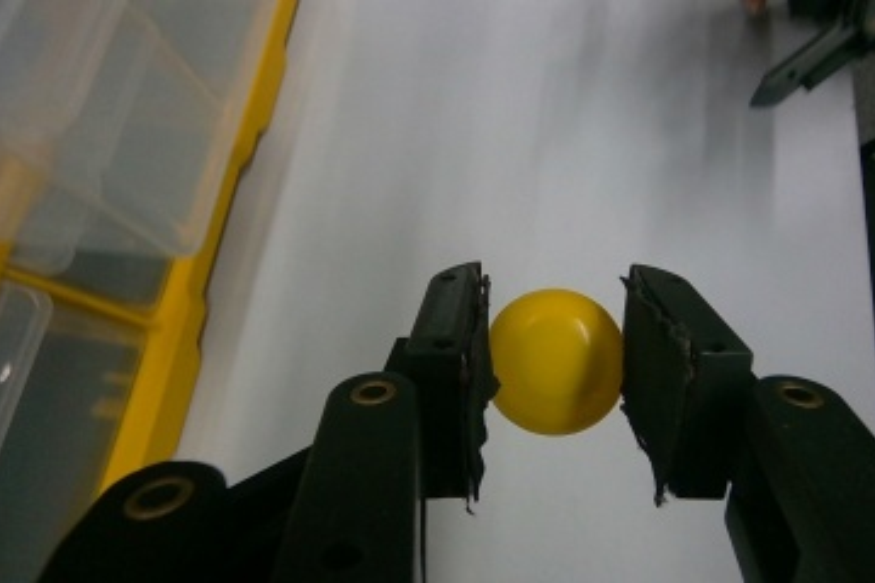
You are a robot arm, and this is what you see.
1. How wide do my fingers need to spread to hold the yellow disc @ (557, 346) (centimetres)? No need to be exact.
Roughly 2 cm.
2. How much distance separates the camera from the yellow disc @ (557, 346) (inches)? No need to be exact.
Roughly 4 in.
